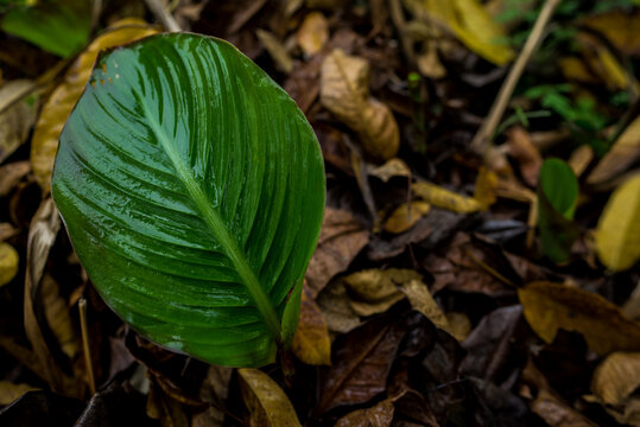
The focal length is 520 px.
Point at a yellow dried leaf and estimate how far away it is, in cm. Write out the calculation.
Position in the image: (73, 94)
Endpoints: (31, 164), (126, 19)
Span in pixels = sqrt((126 - 31)**2 + (164 - 19)**2) = 173 px
Real span ~ 12.6 cm
Depth = focal length * real span / span in pixels = 520 * 12.6 / 173 = 37.9 cm
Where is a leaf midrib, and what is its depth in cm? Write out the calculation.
Position in the image: (216, 225)
Endpoints: (135, 93), (278, 339)
Span in pixels = sqrt((278 - 135)**2 + (339 - 93)**2) = 285 px
Real span ~ 14.1 cm
Depth = focal length * real span / span in pixels = 520 * 14.1 / 285 = 25.7 cm
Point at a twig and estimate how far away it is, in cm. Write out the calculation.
Position in the image: (86, 344)
Endpoints: (81, 298), (93, 394)
Span in pixels = sqrt((93 - 81)**2 + (394 - 298)**2) = 97 px
Real span ~ 5.9 cm
Depth = focal length * real span / span in pixels = 520 * 5.9 / 97 = 31.6 cm
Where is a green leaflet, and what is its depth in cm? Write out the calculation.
Position in the image: (191, 197)
Endpoints: (146, 40), (244, 365)
Span in pixels = sqrt((244 - 146)**2 + (365 - 40)**2) = 339 px
Real span ~ 16.7 cm
Depth = focal length * real span / span in pixels = 520 * 16.7 / 339 = 25.6 cm
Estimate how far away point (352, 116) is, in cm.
41.6
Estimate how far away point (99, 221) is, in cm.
24.4
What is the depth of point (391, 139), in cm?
43.0
